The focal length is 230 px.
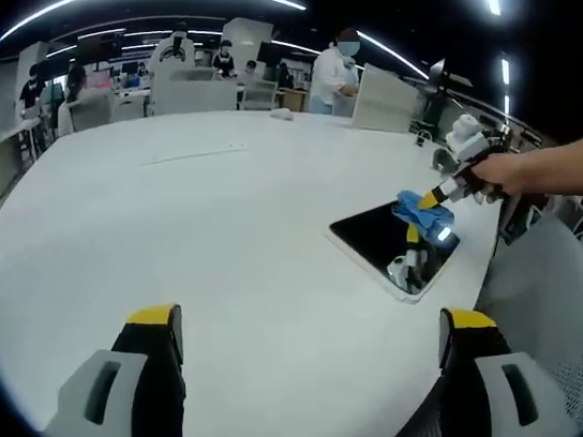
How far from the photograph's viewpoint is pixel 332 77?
4.765ft

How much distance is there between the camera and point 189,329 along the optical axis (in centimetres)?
17.6

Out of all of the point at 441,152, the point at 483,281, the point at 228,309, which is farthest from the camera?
the point at 441,152

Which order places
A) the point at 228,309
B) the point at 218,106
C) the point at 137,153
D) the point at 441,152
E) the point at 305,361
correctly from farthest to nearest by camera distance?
the point at 218,106 → the point at 441,152 → the point at 137,153 → the point at 228,309 → the point at 305,361

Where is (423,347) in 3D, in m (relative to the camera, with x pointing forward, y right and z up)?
(0.180, 0.136, -0.136)

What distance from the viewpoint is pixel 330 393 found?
0.471 ft

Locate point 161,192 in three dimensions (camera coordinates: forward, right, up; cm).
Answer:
(36.2, -23.6, 4.8)

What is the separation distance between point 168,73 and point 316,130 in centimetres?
133.6

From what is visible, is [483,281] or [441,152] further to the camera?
[441,152]

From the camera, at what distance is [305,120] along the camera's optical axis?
3.612 ft

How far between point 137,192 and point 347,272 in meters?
0.382

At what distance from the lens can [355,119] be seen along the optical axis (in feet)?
3.585

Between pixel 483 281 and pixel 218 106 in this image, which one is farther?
pixel 218 106

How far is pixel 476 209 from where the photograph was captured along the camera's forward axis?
536mm

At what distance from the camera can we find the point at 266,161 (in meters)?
0.534

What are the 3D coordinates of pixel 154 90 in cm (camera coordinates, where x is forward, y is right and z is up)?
(86.3, -70.5, 64.3)

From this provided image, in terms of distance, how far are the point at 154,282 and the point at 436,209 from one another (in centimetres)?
45.3

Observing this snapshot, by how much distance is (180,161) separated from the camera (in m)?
0.485

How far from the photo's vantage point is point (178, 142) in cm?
59.0

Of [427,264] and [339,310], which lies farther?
[427,264]

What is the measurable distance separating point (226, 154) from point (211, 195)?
210 mm

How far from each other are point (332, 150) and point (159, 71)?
2.045 m

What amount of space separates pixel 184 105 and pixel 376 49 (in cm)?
558.8
